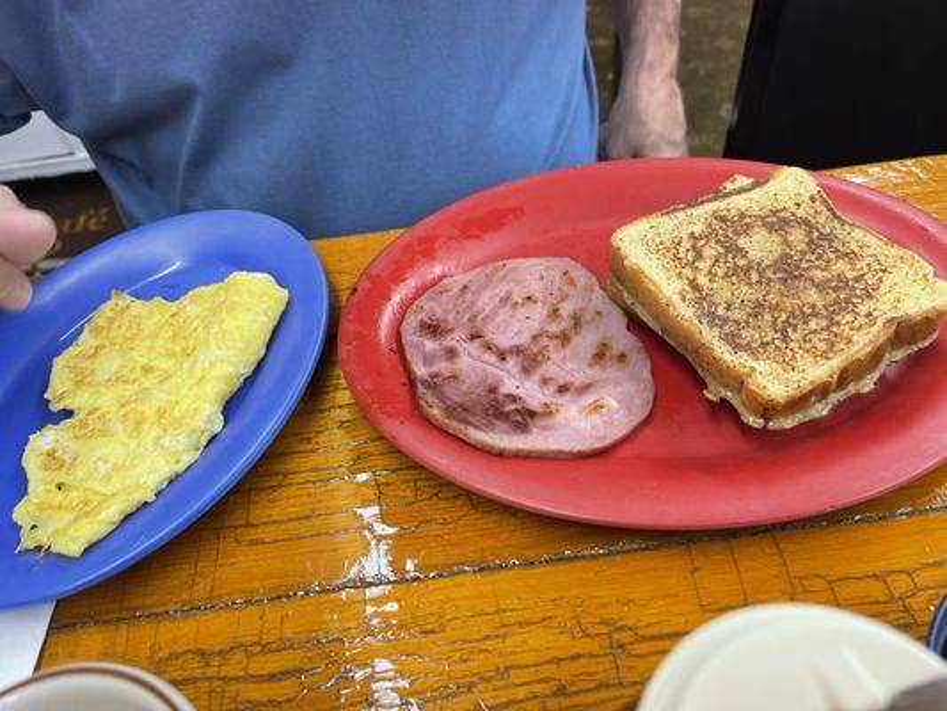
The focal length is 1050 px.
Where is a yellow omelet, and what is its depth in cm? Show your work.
Location: (141, 404)
Endpoints: (20, 550), (251, 276)
Apparent size = √((251 − 20)² + (550 − 276)²) = 358 px
Physical size ≈ 15.1 cm
Depth = focal length × physical size ÷ apparent size = 1050 × 15.1 ÷ 358 = 44.3 cm
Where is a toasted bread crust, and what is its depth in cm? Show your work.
Location: (743, 379)
Endpoints: (608, 290), (921, 347)
Apparent size = √((921 − 608)² + (347 − 290)²) = 318 px
Physical size ≈ 13.2 cm
Depth = focal length × physical size ÷ apparent size = 1050 × 13.2 ÷ 318 = 43.6 cm
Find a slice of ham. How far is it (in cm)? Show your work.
Location: (526, 359)
Endpoints: (402, 326), (652, 395)
Apparent size = √((652 − 402)² + (395 − 326)²) = 259 px
Physical size ≈ 11.2 cm
Depth = focal length × physical size ÷ apparent size = 1050 × 11.2 ÷ 259 = 45.4 cm
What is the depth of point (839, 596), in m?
0.383
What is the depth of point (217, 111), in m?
0.524
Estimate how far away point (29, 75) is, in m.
0.513
